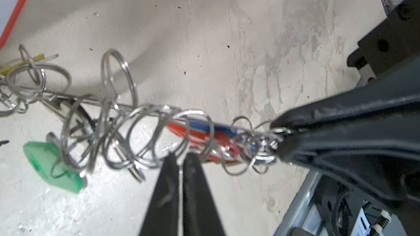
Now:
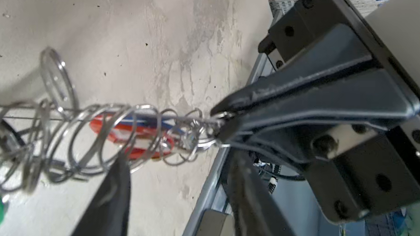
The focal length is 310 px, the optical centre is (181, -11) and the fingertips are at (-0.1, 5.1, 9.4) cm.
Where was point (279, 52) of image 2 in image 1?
[371, 68]
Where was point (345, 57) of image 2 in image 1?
out of view
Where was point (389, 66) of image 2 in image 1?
out of view
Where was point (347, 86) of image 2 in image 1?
out of view
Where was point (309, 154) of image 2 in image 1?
[399, 191]
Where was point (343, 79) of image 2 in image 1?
out of view
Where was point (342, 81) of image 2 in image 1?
out of view
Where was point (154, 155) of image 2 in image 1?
[209, 159]
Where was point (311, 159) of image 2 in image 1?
[401, 197]
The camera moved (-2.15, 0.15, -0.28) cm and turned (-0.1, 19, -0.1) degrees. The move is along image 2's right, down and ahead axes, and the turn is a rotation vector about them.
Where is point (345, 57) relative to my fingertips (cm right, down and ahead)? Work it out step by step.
In image 1: out of view, so can't triangulate
Depth by eye ≈ 14.3 cm
Right of the camera = (x − centre x) × depth ÷ focal length = (345 − 181) × 14.3 ÷ 310 = 7.6 cm
Down from the camera = (y − centre y) × depth ÷ focal length = (57 − (-11)) × 14.3 ÷ 310 = 3.1 cm
Offset = (right, down, depth) − fingertips = (7.6, 3.1, 14.3) − (-0.1, 5.1, 9.4) = (7.7, -2.0, 4.9) cm
If I closed now, would that point be between the fingertips? no
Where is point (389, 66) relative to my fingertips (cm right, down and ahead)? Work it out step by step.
In image 1: out of view, so can't triangulate
Depth by eye ≈ 14.3 cm
Right of the camera ≈ 9.7 cm
Down from the camera ≈ 3.3 cm
Offset = (right, down, depth) − fingertips = (9.7, 3.3, 14.3) − (-0.1, 5.1, 9.4) = (9.8, -1.8, 4.9) cm
If I closed now, would that point be between the fingertips? no
